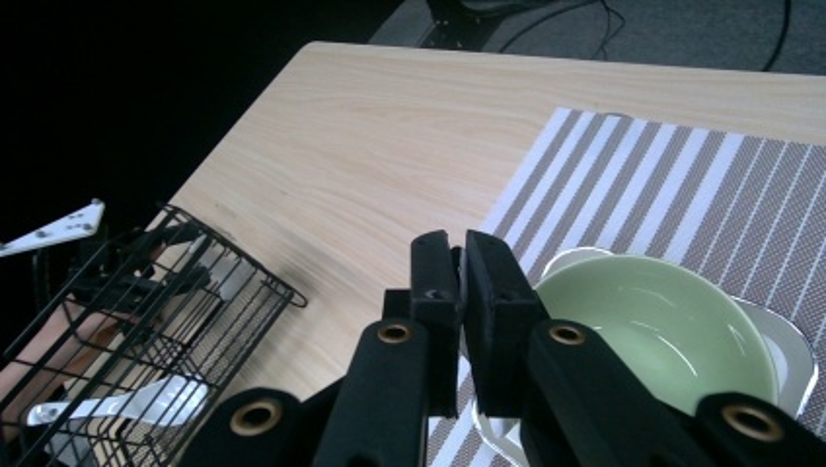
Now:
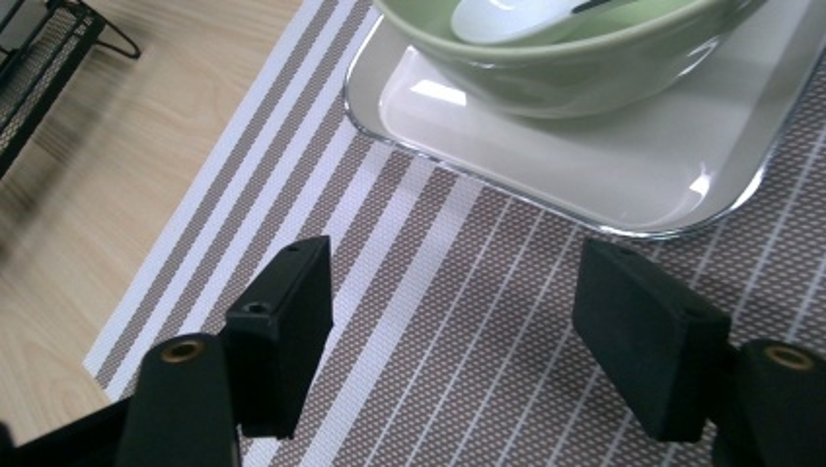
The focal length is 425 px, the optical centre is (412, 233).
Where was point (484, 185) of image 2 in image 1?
out of view
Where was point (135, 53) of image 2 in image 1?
[303, 303]
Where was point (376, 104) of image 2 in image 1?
hidden
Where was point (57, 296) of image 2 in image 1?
out of view
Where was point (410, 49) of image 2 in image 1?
hidden
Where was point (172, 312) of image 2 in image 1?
out of view
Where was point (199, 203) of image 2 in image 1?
hidden
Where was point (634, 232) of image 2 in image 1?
out of view
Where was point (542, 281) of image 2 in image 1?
out of view
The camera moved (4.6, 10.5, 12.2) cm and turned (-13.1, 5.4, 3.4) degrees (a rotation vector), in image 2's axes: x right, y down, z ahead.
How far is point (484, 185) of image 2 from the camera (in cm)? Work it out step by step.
Match in image 1: out of view, so can't triangulate
Depth by eye ≈ 16.4 cm
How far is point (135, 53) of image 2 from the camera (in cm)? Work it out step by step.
Match in image 1: (303, 303)
Lens distortion: small
With the camera's turn undone = (303, 303) rotated by (13.1, -5.4, -3.4) degrees = (262, 213)
Disparity in y = 213 - 53 = 160 px
Pixels from centre = 213 - 233 = -20 px
Depth = (focal length * move down - pixels from centre * move ahead) / disparity = (425 * 10.5 - (-20) * 12.2) / 160 = (4462.5 - (-244)) / 160 = 4706.5 / 160 = 29.4 cm
